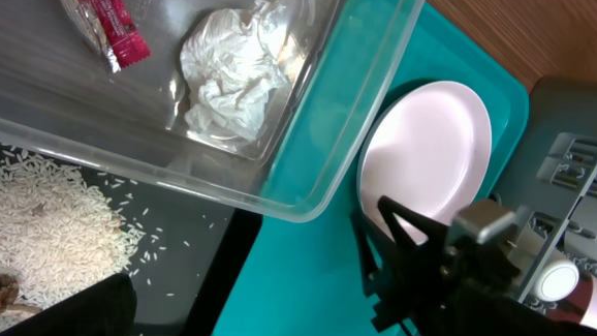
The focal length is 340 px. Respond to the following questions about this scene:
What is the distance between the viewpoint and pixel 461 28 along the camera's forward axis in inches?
14.17

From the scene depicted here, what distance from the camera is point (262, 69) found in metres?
0.222

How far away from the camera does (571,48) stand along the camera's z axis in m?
0.448

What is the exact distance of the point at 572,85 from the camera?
40.7 centimetres

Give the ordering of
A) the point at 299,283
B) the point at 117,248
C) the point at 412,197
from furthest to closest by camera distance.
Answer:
the point at 412,197, the point at 299,283, the point at 117,248

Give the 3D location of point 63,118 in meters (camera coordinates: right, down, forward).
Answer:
(-0.159, -0.034, 0.225)

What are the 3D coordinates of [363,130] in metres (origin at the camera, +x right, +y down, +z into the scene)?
(0.041, -0.024, 0.215)

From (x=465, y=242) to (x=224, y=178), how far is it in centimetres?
19.0

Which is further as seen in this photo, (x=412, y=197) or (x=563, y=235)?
(x=563, y=235)

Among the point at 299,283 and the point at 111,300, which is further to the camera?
the point at 299,283

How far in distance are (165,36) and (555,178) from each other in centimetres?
43.6

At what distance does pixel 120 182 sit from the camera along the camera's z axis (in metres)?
0.259

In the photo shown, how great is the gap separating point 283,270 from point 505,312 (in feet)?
0.968

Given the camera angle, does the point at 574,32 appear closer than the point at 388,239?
No

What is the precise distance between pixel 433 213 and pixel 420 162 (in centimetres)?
7.5

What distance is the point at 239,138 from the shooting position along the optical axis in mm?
280

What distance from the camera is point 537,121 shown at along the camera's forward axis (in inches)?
16.57

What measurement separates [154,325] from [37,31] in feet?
0.833

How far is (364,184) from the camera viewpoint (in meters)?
0.355

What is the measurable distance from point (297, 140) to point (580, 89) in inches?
14.15

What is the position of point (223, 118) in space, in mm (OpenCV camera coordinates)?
(-50, -33, 224)

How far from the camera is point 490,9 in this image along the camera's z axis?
369 millimetres

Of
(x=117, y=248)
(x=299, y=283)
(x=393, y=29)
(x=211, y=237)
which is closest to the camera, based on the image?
(x=393, y=29)
